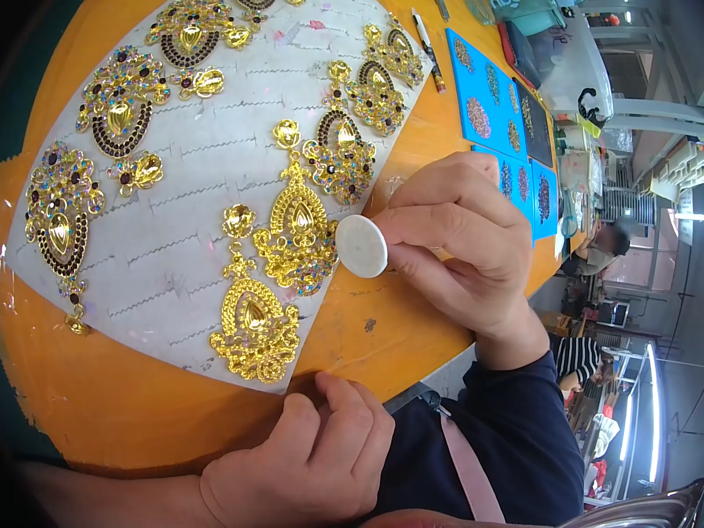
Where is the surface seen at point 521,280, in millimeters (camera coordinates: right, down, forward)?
(85, 9, 117)

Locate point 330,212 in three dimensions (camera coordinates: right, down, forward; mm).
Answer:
(-12, -27, 142)

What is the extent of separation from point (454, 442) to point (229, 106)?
0.29 meters

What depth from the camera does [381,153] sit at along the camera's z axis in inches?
6.15

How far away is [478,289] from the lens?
0.441 feet

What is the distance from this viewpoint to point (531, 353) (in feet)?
0.80

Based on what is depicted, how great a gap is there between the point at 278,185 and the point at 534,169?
16.76 inches

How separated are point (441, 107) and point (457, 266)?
155mm

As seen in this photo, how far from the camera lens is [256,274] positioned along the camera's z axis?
0.12m

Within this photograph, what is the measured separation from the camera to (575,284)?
5.21 m

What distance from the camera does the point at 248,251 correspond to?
0.383ft

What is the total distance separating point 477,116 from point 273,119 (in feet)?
0.73

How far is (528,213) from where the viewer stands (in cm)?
34.3

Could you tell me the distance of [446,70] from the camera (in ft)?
0.68

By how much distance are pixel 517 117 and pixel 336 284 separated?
1.228ft

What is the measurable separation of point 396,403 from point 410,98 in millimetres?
248

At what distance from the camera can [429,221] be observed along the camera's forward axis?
0.357 feet

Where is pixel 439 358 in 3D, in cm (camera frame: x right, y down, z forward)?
(8.4, 9.3, 24.1)
